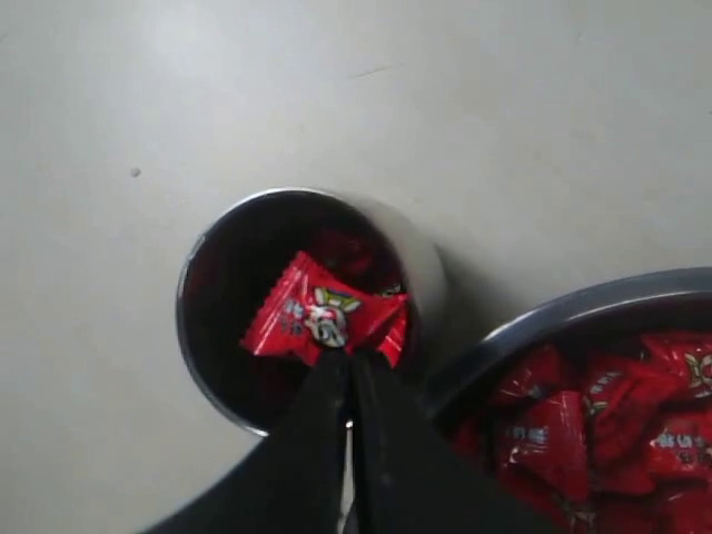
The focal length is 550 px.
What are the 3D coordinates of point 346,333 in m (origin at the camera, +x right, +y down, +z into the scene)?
(-0.002, 0.023, 0.143)

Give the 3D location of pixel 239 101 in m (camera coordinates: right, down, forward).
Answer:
(-0.049, -0.060, 0.234)

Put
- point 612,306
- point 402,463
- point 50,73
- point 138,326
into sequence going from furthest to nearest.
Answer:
point 50,73 → point 138,326 → point 612,306 → point 402,463

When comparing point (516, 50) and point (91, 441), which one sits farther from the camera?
point (91, 441)

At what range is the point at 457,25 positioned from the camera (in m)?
0.211

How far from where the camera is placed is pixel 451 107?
0.210 meters

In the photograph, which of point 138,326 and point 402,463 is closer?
point 402,463

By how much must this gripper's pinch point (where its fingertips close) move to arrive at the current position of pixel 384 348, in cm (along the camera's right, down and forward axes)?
(0.8, -0.5, 2.0)

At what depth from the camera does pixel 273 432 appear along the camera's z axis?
8.3 centimetres

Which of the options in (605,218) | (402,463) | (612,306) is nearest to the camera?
(402,463)

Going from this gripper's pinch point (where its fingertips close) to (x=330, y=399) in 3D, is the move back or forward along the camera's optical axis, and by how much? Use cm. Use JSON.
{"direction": "back", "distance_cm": 2.7}

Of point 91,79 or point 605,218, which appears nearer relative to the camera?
point 605,218

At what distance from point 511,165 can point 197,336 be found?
0.126m

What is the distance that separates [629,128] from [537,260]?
55mm

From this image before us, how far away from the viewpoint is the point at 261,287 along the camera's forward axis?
179 millimetres

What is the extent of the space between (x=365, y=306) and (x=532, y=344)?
0.057 metres

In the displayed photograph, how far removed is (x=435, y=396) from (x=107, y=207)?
0.562 feet

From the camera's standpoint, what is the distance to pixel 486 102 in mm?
207

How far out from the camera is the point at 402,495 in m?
0.066

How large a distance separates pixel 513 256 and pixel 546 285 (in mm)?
15

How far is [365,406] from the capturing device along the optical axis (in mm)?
91

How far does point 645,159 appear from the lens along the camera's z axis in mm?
191

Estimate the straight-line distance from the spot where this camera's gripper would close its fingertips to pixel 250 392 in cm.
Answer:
4.5

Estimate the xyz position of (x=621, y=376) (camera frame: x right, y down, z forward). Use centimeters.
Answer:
(8.3, 4.1, 17.1)

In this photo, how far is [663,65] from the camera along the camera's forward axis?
0.627ft

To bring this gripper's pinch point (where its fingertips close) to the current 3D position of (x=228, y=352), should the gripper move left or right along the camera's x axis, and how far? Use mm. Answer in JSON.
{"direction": "left", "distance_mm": 36}

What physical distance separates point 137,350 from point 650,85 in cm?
22.8
